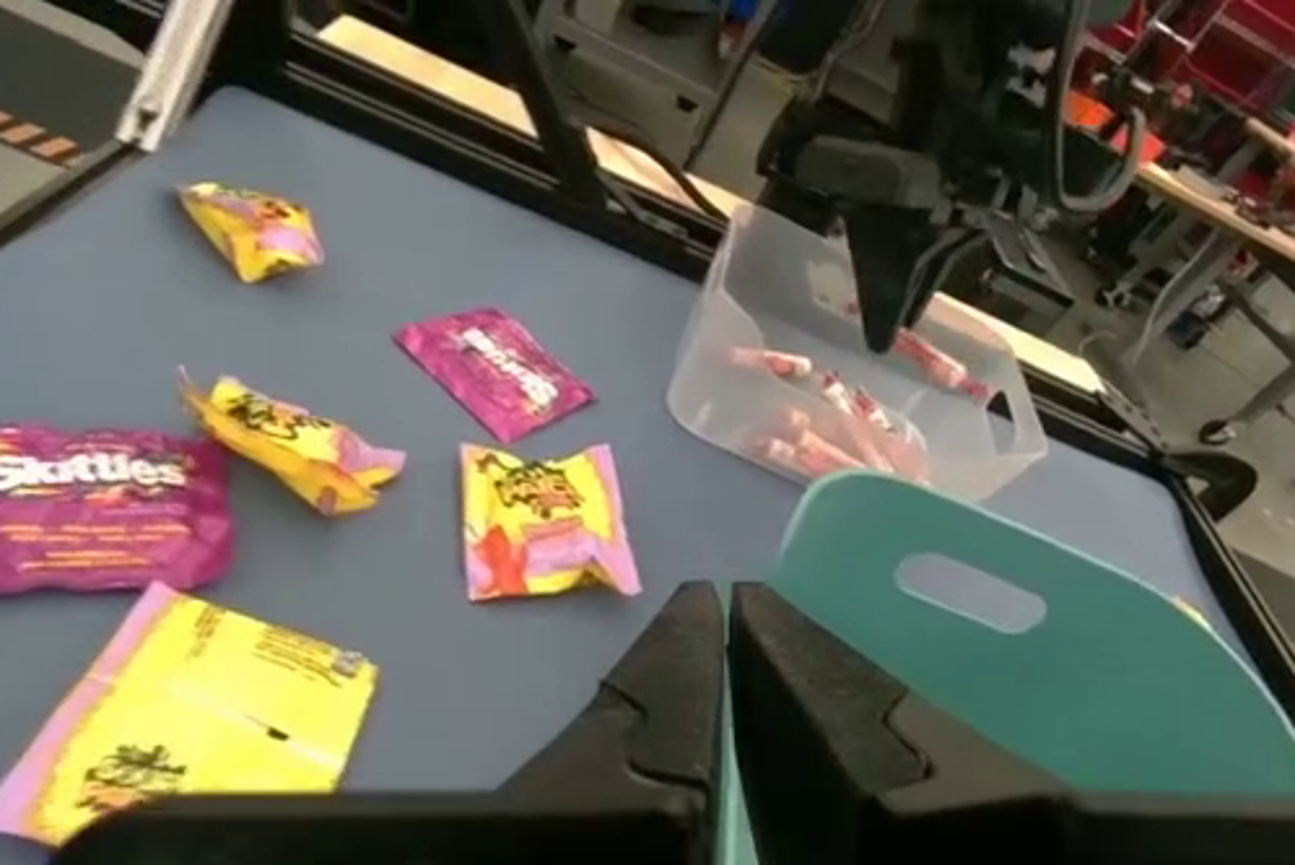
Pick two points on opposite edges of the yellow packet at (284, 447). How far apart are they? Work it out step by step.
Real size ≈ 7.2 cm
Edge pixels: (185, 402), (374, 488)
Size in the image = √((374 − 185)² + (488 − 402)²) = 208 px
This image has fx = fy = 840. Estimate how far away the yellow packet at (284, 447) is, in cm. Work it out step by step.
Distance = focal length × real size ÷ size in the image = 840 × 7.2 ÷ 208 = 29.1 cm
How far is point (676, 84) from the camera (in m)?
2.65
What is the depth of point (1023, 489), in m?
0.57
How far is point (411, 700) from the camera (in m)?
0.28
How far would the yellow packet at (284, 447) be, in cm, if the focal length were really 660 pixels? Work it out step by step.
Distance = focal length × real size ÷ size in the image = 660 × 7.2 ÷ 208 = 22.8 cm
